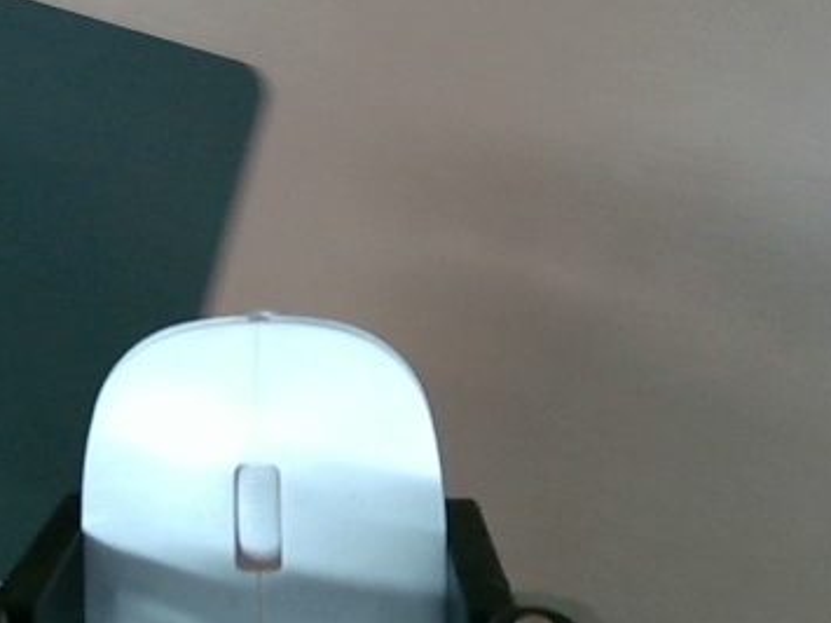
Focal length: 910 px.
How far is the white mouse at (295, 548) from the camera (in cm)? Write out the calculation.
Actual span ≈ 5.7 cm
Opposite edges: (88, 551), (446, 546)
Apparent span = sqrt((446 - 88)^2 + (551 - 546)^2) = 358 px
Distance = focal length * actual span / apparent span = 910 * 5.7 / 358 = 14.5 cm
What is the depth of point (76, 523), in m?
0.147
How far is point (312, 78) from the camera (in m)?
0.297
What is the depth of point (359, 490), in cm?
14.2
